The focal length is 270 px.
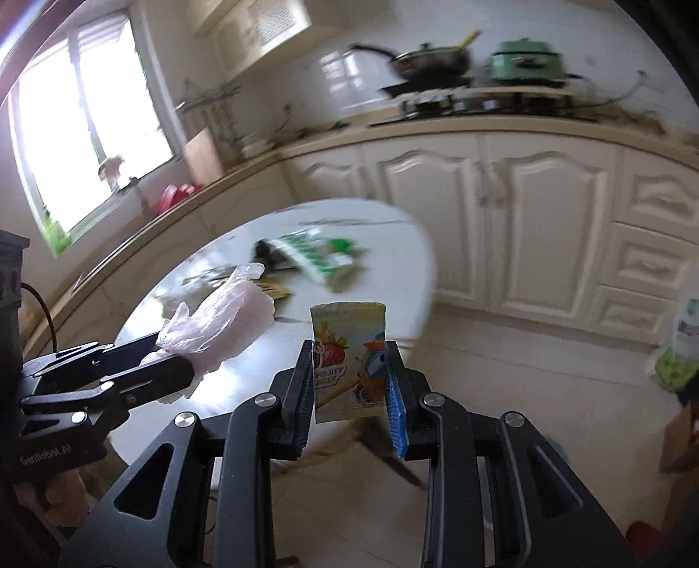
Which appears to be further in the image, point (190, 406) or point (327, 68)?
point (327, 68)

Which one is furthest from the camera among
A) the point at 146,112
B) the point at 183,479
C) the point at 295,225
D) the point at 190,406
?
the point at 146,112

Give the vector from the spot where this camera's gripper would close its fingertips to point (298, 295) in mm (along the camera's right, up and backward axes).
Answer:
(-56, 24, -168)

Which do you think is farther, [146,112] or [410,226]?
[146,112]

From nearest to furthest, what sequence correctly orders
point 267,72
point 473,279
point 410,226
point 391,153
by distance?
point 410,226, point 391,153, point 473,279, point 267,72

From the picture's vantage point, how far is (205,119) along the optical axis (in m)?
1.183

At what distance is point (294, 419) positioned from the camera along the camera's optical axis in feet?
0.222

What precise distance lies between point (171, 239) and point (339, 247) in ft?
2.417

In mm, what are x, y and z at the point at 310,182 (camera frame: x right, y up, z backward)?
(-149, 403, -1027)

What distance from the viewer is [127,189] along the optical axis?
93.2 cm

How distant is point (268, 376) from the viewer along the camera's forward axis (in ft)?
0.704

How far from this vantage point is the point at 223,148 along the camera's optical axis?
52.09 inches

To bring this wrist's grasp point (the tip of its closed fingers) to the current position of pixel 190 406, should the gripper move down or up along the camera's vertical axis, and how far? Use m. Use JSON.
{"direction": "down", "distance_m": 0.081}

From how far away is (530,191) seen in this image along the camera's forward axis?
1.899ft

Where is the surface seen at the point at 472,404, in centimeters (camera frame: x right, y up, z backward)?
(40.8, -39.8, -76.2)

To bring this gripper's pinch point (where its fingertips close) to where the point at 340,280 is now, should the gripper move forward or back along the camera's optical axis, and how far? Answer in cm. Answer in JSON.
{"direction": "forward", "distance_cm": 16.5}

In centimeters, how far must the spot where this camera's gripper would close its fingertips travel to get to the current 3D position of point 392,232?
24.6

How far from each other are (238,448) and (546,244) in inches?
33.85

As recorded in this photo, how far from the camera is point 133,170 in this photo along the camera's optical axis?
1053 mm

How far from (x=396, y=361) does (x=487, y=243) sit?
31.53 inches

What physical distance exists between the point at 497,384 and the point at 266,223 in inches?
34.03

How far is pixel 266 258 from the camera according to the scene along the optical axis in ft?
1.167

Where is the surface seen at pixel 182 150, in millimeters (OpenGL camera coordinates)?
(-926, 744, -1176)

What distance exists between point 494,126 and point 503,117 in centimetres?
3.7

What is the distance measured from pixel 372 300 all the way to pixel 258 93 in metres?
1.775

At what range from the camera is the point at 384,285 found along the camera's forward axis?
0.862 ft

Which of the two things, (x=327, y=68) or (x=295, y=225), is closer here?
(x=295, y=225)
